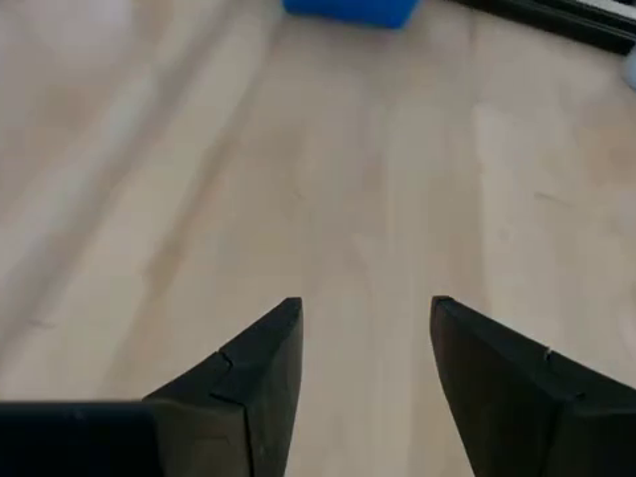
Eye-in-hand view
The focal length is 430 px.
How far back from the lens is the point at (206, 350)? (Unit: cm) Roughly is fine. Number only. 21
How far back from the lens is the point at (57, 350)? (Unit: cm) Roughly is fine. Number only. 20
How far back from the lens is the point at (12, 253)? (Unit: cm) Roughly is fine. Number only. 22
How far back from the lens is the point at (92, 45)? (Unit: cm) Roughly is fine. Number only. 32
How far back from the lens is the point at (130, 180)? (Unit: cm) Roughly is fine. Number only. 26
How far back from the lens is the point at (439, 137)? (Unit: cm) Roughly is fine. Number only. 36
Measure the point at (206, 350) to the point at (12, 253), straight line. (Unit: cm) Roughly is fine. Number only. 11
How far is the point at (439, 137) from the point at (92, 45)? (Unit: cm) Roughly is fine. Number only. 28
